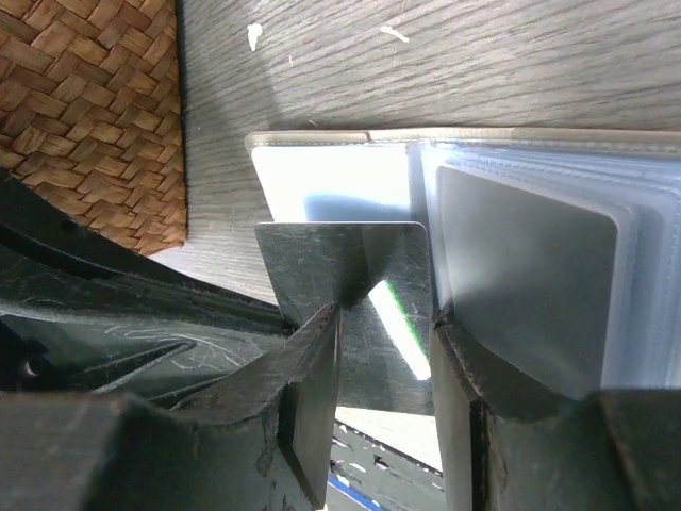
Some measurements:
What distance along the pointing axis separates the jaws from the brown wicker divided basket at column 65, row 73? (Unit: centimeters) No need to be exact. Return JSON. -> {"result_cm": 7}
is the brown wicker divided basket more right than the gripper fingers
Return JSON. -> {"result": false}
